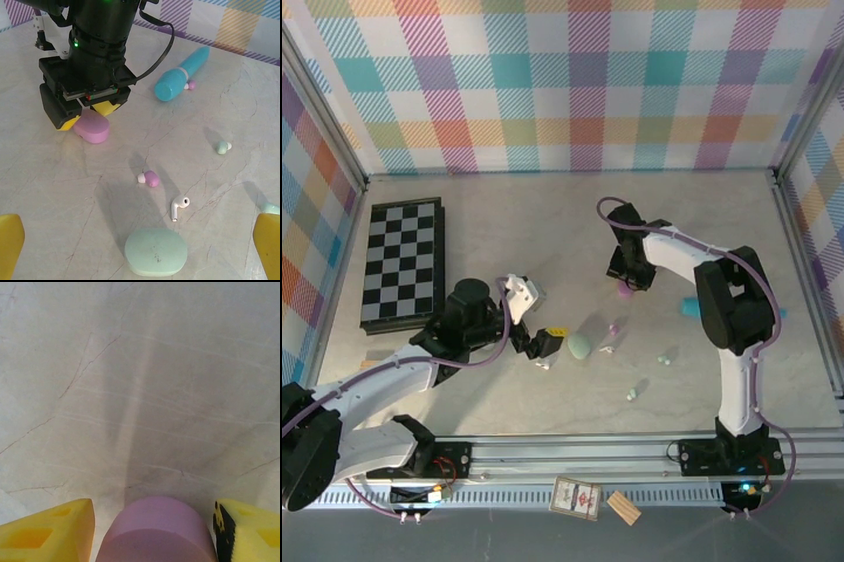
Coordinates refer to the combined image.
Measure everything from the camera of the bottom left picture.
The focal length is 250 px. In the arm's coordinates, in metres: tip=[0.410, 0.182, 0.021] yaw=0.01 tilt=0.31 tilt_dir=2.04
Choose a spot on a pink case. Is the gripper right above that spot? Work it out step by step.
Pink case: pixel (158, 537)
Where the gripper would land: (153, 512)
Error right in the image ~ 0.004 m
Error up in the image ~ 0.002 m
Image right, in the arm's axes = (cos(yaw), sin(yaw)) = (cos(0.01), sin(0.01)) = (1.000, 0.010)
Image up, in the arm's axes = (-sin(yaw), cos(yaw)) = (-0.010, 1.000)
Move = error right * image right + error up * image up = 0.004 * (1.000, 0.010) + 0.002 * (-0.010, 1.000) = (0.004, 0.002) m
New position = tip + move = (0.410, 0.182) + (0.004, 0.002) = (0.414, 0.184) m
Distance to move = sqrt(0.004**2 + 0.002**2) = 0.004 m
Lined up (within 0.02 m)? 0.004 < 0.02, so yes
